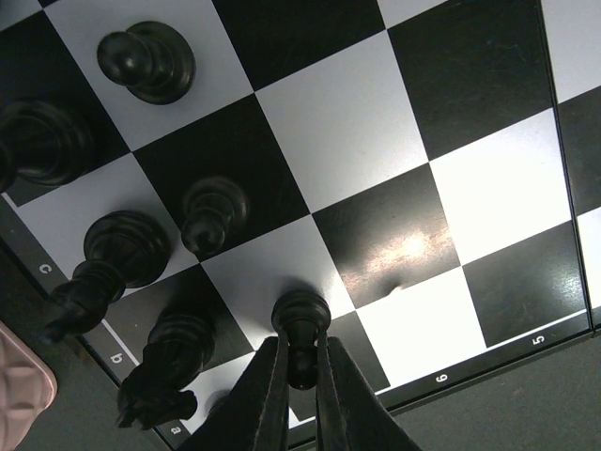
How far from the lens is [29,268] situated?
0.09 meters

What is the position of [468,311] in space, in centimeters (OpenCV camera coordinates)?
(4.8, 2.4, 10.7)

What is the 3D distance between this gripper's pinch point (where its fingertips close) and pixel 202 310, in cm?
3.0

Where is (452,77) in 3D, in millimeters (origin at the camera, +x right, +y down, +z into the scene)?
(34, -34, 83)

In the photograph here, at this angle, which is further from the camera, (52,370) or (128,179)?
(52,370)

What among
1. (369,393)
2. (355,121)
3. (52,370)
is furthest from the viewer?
(52,370)

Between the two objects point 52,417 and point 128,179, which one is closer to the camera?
point 128,179

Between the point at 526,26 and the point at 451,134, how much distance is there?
0.088 feet

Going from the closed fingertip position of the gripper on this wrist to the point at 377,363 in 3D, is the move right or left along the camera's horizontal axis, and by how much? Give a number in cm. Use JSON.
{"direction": "right", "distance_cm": 2.2}

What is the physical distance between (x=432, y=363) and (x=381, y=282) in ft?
0.11

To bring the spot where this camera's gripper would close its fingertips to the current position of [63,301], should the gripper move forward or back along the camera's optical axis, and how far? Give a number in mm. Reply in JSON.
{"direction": "back", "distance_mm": 33}

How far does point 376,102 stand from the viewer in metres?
0.08

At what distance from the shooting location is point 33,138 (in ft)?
0.23

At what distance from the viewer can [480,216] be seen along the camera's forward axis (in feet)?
0.32

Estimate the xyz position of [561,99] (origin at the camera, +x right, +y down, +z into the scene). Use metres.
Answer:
(0.061, -0.031, 0.086)

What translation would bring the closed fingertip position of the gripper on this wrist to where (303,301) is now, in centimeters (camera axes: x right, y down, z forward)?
(0.0, -1.4, 0.2)

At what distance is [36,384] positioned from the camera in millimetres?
115

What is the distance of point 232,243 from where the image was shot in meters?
0.09

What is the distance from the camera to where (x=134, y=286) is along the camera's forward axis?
0.293 ft

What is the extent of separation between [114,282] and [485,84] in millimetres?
92

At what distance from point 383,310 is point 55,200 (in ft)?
0.29

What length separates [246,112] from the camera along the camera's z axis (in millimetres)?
83

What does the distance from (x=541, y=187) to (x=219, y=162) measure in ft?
0.27

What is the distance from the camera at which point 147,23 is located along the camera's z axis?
0.237 feet

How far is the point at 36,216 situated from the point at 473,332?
0.402ft

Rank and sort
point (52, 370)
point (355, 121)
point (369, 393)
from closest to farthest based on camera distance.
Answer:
point (369, 393) < point (355, 121) < point (52, 370)
